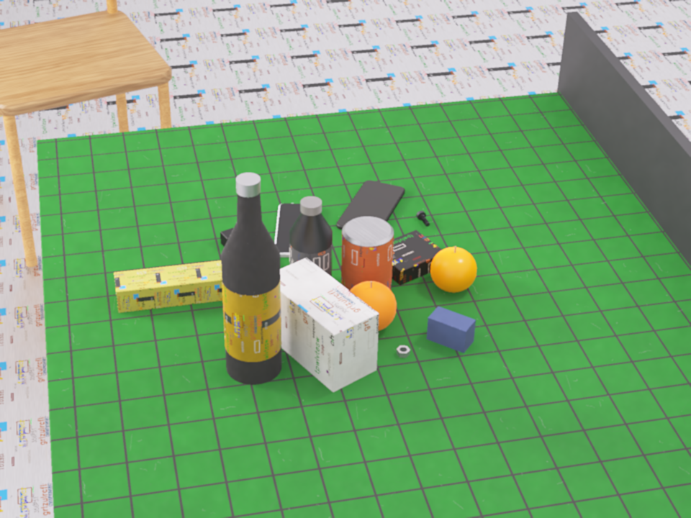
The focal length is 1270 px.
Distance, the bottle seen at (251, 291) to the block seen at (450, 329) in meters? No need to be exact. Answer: 0.3
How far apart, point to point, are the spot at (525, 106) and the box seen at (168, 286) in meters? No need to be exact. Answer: 0.9
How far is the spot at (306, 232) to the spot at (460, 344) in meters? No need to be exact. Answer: 0.3
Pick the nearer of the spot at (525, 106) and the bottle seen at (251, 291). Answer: bottle seen at (251, 291)
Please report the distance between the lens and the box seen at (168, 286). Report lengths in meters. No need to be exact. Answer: 1.8
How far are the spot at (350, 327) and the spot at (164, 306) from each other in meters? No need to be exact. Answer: 0.3
